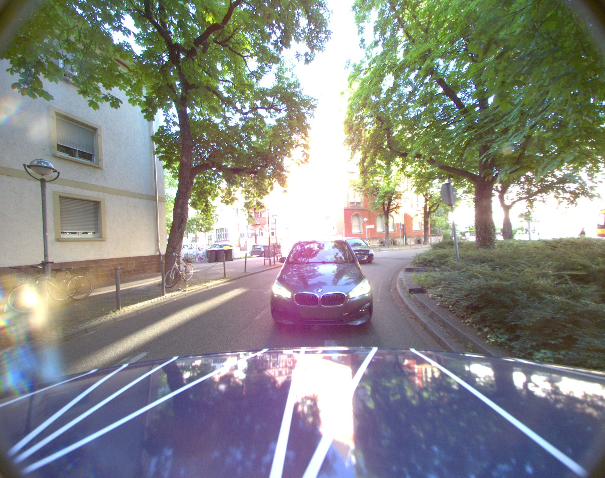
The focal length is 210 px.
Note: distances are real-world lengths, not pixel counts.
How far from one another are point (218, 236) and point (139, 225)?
126 ft

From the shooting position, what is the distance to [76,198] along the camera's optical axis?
810 cm

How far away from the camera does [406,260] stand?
14112mm

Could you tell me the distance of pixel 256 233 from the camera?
43.7 meters

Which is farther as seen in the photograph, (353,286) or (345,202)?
(345,202)

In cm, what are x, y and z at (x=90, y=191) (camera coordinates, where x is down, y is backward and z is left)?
(-199, -852, 854)

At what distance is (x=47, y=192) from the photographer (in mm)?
7349

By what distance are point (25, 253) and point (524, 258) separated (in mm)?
14549

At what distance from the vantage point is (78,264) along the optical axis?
8110 mm

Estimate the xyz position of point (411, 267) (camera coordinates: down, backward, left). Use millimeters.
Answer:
(1153, -9329, -4719)

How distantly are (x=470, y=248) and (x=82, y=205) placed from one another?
17.7m

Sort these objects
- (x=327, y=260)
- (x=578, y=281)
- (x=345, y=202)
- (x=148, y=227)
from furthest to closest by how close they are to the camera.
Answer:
(x=345, y=202)
(x=148, y=227)
(x=327, y=260)
(x=578, y=281)

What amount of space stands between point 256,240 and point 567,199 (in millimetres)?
40304

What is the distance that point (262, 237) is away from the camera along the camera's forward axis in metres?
42.9

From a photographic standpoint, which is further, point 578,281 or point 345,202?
point 345,202

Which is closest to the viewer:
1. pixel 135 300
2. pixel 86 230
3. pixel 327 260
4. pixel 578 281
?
pixel 578 281

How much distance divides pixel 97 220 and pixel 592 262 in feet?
48.1

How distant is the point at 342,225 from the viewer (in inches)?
1057

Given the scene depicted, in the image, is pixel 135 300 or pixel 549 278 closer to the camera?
pixel 549 278

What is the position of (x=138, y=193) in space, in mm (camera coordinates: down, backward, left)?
(-2324, -10268, 7984)

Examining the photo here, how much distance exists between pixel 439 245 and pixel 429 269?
21.2ft

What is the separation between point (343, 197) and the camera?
26.6m

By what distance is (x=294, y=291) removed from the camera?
3.51 meters
